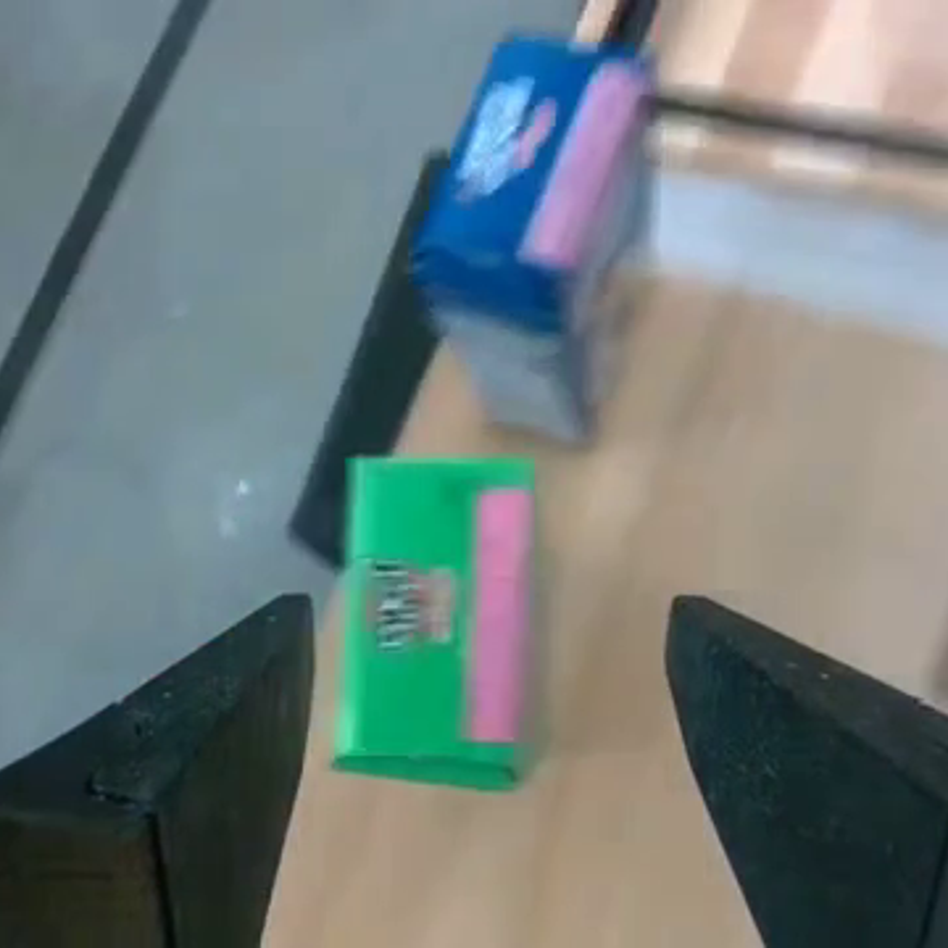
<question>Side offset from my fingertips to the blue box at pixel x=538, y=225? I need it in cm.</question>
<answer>Right by 1.9cm.</answer>
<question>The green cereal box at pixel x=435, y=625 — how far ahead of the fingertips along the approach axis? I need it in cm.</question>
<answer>6.8cm.</answer>
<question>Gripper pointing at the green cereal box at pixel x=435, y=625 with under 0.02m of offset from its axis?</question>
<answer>No.</answer>
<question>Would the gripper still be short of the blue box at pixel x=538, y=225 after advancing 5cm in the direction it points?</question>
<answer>Yes.</answer>
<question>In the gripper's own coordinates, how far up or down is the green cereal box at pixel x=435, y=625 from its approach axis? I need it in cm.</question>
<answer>Down by 3.8cm.</answer>
